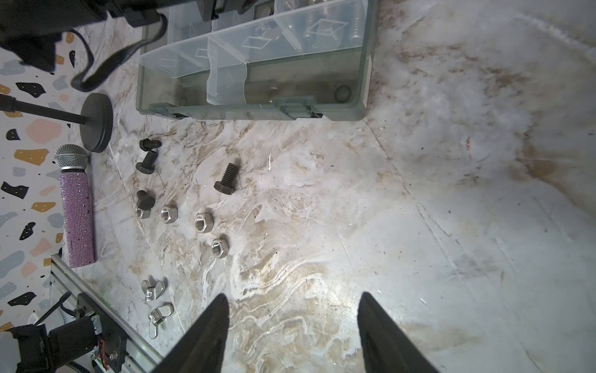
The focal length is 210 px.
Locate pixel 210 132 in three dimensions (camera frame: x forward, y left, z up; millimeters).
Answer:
(284, 113, 66)

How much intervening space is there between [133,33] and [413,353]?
0.551 metres

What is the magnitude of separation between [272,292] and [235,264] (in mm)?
58

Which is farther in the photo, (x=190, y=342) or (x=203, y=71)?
(x=203, y=71)

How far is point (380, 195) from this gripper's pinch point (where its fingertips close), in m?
0.123

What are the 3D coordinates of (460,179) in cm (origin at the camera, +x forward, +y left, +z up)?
(15.7, -12.6, 0.4)

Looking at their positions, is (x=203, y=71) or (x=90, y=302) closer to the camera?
(x=203, y=71)

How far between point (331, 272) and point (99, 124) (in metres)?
0.502

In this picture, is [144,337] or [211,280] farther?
[144,337]

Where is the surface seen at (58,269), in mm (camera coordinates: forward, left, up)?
(550, 619, -206)

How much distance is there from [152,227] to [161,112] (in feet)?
0.604

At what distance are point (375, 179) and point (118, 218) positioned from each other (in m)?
0.465

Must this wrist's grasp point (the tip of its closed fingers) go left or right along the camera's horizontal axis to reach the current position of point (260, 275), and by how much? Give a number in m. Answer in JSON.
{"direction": "left", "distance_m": 0.039}

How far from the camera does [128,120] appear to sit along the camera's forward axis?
386 mm

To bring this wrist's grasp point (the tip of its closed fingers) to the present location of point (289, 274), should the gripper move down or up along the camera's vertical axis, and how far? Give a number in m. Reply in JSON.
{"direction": "down", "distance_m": 0.039}

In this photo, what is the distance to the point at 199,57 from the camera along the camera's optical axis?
25.0 cm

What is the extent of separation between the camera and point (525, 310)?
0.140 meters

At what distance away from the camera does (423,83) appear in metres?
0.168

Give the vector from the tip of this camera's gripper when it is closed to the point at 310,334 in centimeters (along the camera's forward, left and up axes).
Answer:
(11.7, -1.7, -9.1)

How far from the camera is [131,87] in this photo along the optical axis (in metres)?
0.383

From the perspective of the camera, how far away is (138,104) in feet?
0.913

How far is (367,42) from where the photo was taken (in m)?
0.143

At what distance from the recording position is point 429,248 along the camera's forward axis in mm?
165

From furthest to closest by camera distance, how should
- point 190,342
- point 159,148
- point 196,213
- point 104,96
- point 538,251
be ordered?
point 104,96 → point 159,148 → point 196,213 → point 538,251 → point 190,342

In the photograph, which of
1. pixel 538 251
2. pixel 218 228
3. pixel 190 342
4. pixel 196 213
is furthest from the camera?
pixel 196 213

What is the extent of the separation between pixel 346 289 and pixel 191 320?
23.9 cm

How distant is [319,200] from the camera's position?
20.9 cm
